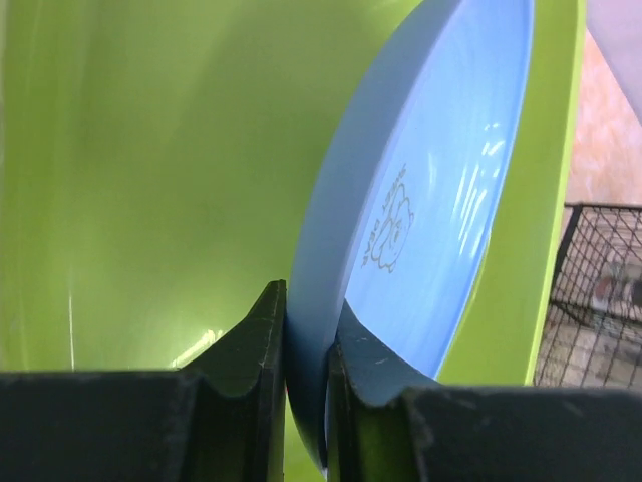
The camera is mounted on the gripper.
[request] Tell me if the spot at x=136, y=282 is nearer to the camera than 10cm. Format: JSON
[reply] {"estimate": false}
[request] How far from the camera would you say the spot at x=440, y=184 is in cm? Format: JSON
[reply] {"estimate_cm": 20.3}
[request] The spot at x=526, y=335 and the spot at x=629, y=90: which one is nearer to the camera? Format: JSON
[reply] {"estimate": "spot at x=526, y=335"}
